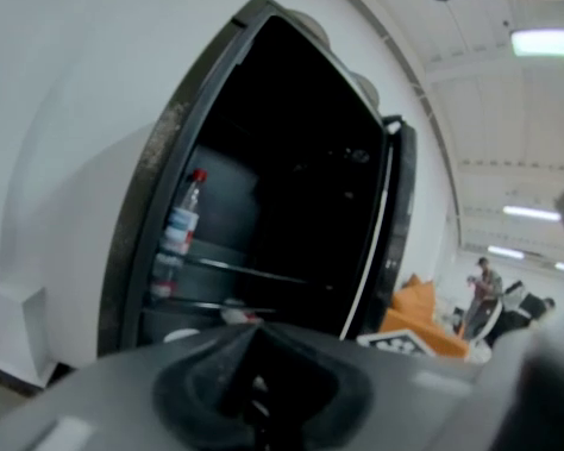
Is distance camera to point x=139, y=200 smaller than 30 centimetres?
Yes

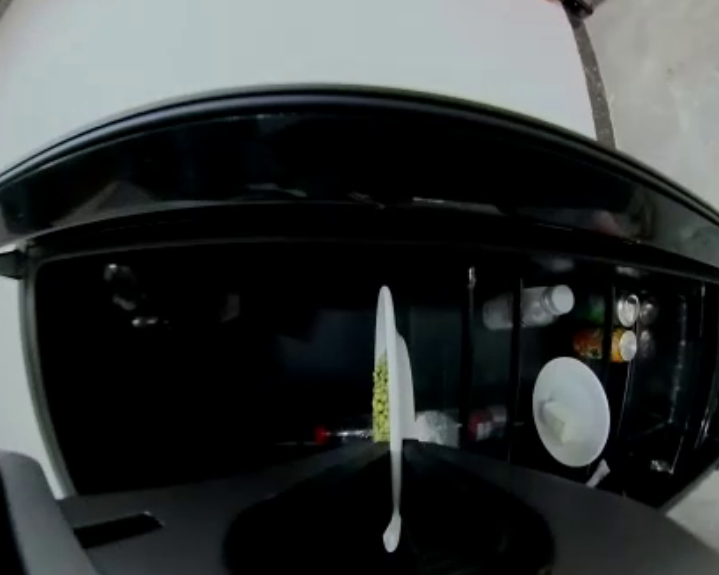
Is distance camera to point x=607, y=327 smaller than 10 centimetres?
No

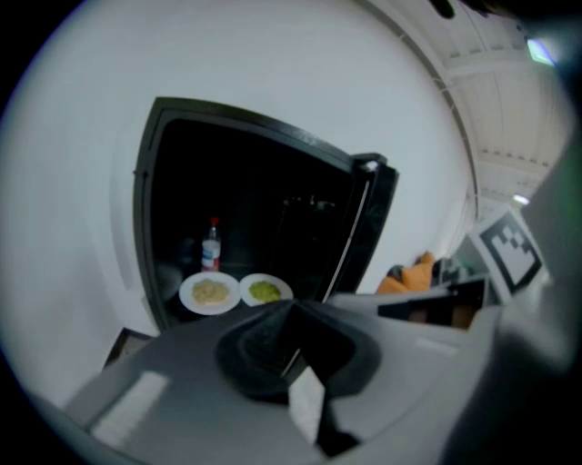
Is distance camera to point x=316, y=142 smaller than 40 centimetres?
Yes

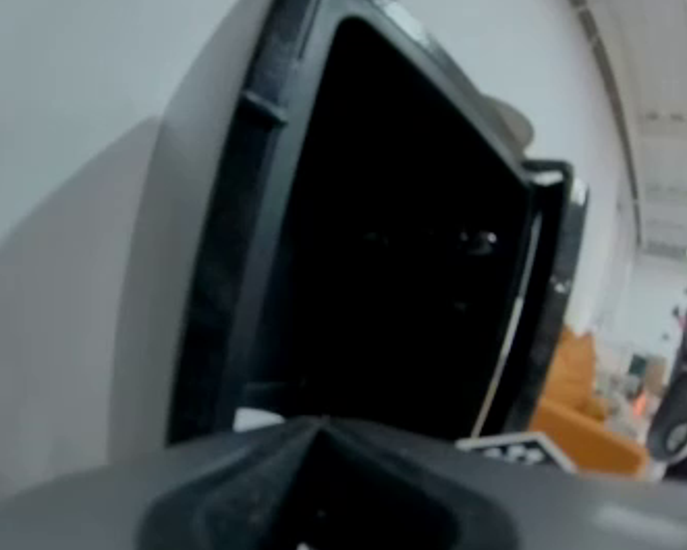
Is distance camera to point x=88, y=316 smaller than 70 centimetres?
Yes

